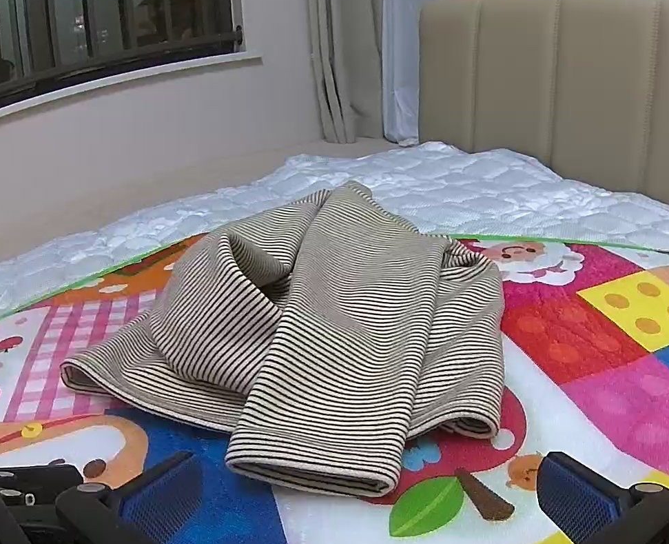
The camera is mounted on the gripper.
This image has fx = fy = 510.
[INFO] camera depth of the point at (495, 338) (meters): 0.32
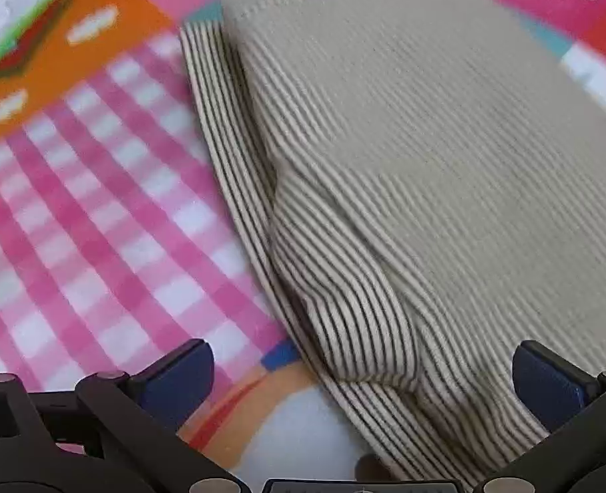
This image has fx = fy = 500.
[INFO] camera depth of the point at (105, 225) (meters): 0.21
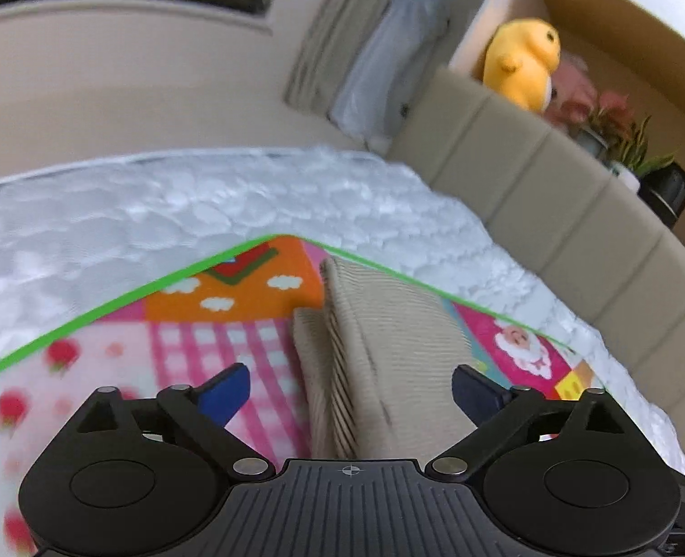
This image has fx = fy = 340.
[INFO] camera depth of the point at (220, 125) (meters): 0.93
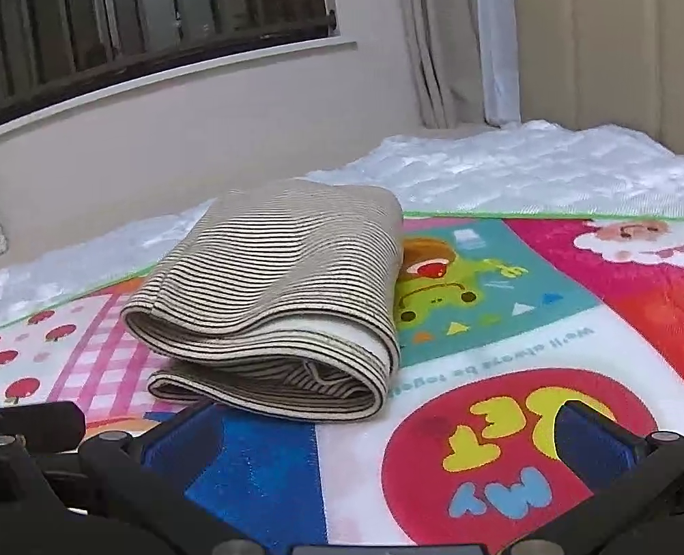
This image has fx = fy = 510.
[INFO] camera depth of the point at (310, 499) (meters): 0.21
